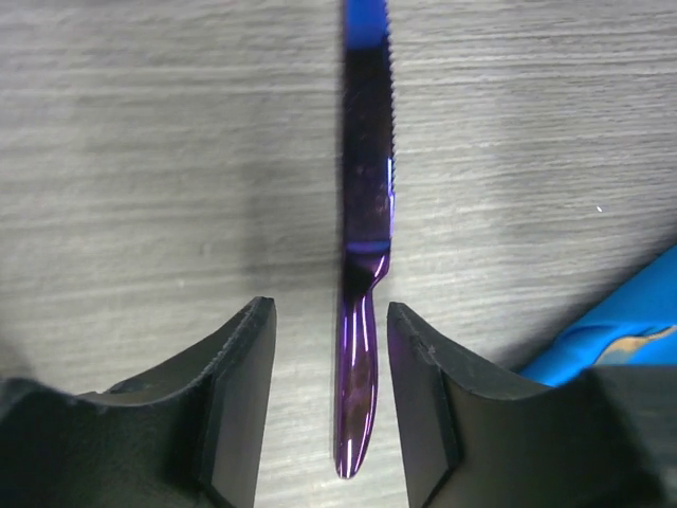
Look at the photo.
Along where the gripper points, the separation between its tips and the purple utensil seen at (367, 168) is 4.0 cm.
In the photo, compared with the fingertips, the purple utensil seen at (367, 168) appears higher.
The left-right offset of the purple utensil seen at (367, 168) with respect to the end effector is 1.4 cm right.
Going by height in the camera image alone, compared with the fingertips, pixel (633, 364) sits lower.
